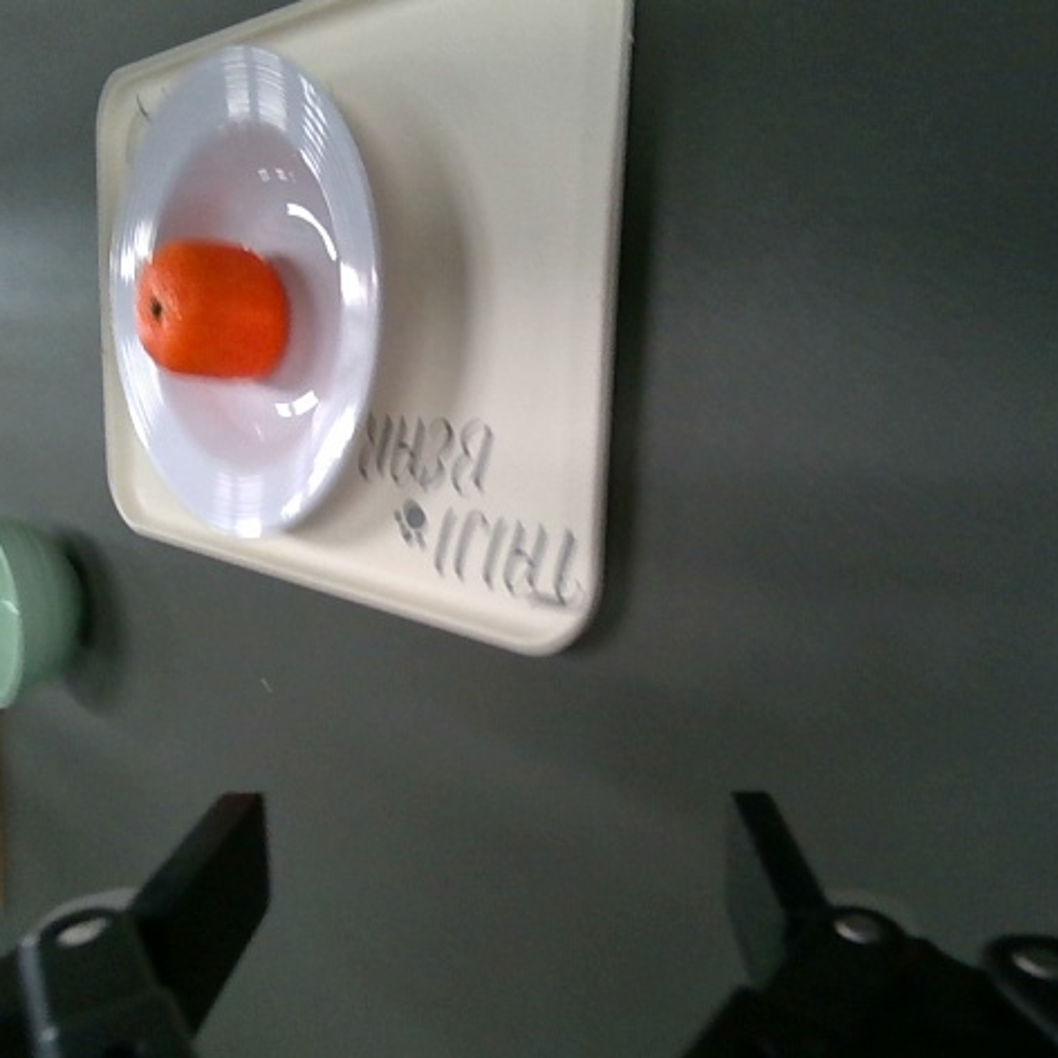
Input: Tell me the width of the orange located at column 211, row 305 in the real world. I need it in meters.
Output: 0.068 m wide.
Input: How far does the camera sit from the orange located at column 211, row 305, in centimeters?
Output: Looks like 39.5 cm.
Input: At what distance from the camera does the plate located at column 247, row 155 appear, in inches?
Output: I'd estimate 16.8 in.
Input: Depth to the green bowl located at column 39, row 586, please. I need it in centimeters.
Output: It's about 58.2 cm away.
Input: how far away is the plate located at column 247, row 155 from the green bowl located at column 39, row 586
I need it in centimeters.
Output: My estimate is 33.5 cm.
